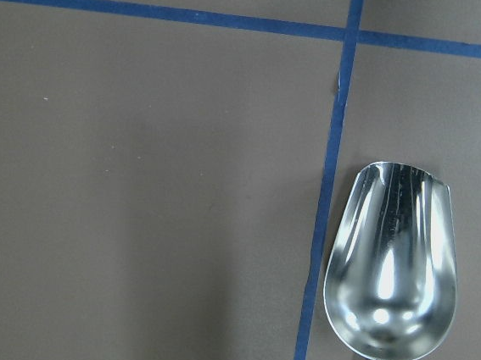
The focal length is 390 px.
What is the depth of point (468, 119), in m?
0.310
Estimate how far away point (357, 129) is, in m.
0.315
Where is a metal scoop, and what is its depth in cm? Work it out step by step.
Position in the image: (391, 279)
Edges: (325, 280), (455, 280)
Size in the image = 455 − 325 = 130 px
True size ≈ 9.9 cm
Distance from the camera = focal length × true size ÷ size in the image = 390 × 9.9 ÷ 130 = 29.7 cm
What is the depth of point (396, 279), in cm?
30.4
